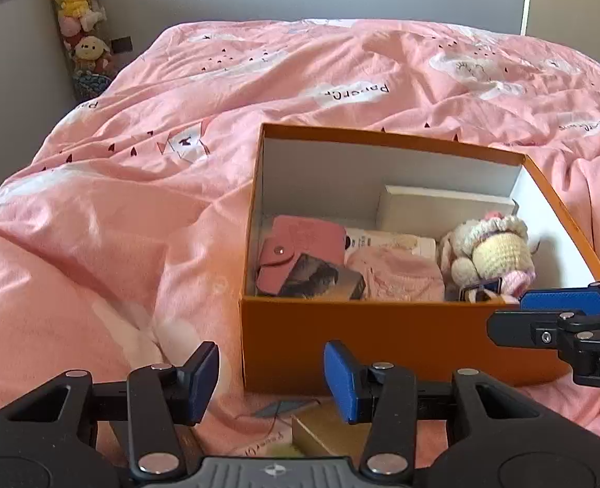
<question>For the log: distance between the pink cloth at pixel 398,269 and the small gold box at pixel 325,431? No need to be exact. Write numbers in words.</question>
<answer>Seventeen centimetres.</answer>
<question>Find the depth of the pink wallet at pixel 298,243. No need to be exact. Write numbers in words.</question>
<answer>Thirty-eight centimetres.</answer>
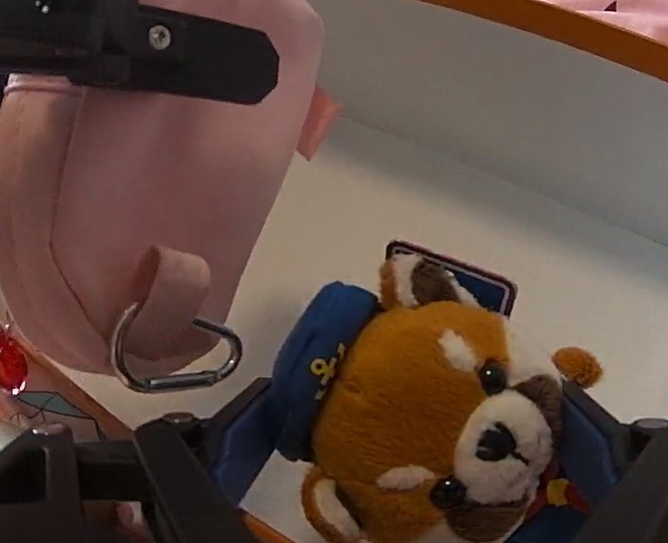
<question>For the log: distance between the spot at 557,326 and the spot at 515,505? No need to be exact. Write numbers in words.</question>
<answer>Seventeen centimetres.</answer>
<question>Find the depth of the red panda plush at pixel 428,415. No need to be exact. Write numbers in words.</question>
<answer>Eleven centimetres.</answer>
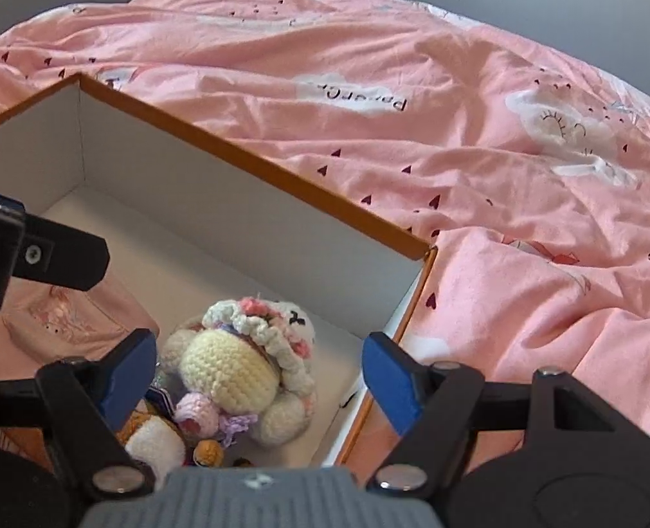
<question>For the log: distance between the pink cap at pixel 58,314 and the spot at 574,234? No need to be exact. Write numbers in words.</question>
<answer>Fifty centimetres.</answer>
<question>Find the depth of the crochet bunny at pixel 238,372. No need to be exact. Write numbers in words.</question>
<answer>Twenty-three centimetres.</answer>
